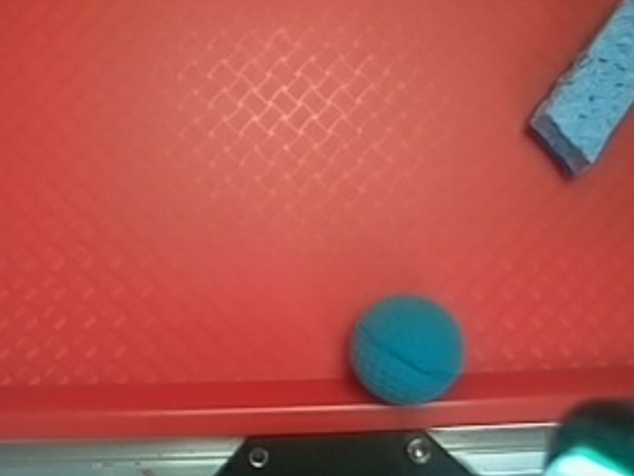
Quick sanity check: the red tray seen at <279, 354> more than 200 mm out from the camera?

yes

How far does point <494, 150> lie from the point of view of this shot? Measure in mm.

292 mm from the camera.

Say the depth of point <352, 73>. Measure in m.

That's 0.291 m.

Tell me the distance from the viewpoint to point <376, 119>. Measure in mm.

Roughly 290 mm from the viewpoint.

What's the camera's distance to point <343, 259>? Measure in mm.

284 mm, roughly.

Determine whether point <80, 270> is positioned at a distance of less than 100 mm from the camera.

no

